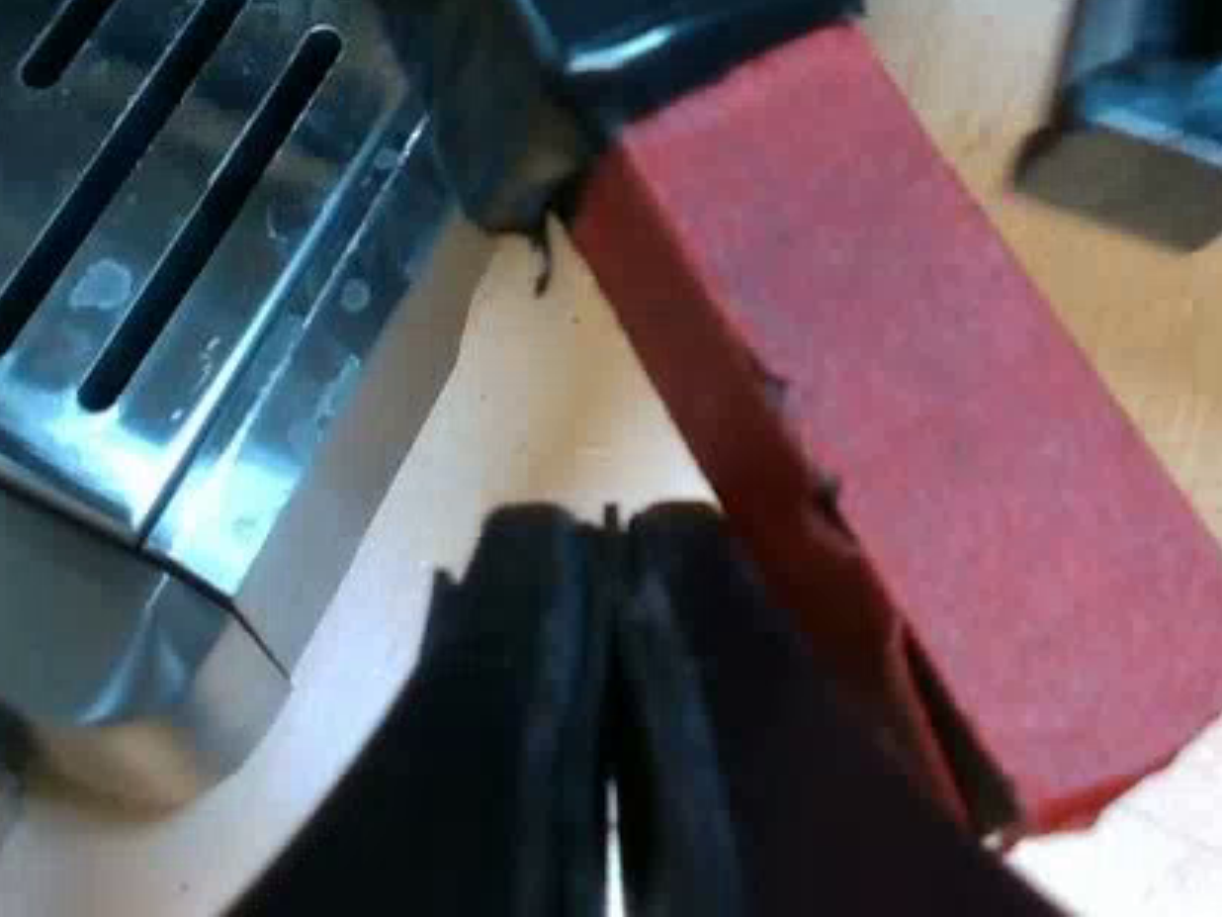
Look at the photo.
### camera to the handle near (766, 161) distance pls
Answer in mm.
Approx. 108 mm

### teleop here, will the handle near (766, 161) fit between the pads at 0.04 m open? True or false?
True

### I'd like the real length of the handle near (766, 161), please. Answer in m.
Approx. 0.05 m

